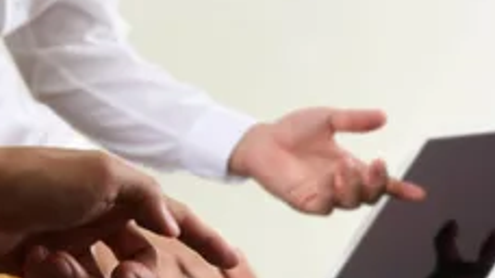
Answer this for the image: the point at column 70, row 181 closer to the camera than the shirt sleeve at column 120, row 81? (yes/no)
Yes.
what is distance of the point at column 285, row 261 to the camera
Along the camera's viewing axis, the point at column 285, row 261 is 3.24m out.
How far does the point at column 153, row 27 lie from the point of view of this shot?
The scene depth at the point at column 153, row 27 is 3.14m.
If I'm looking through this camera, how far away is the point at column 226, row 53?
From where the picture was taken, the point at column 226, row 53 is about 3.15m away.
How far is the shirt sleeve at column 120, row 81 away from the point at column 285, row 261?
The vector from the shirt sleeve at column 120, row 81 to the point at column 285, row 261 has a length of 1.19m.
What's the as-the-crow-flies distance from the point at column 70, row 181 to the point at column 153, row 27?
Measured in 3D, the distance from the point at column 70, row 181 to the point at column 153, row 27 is 1.93m.
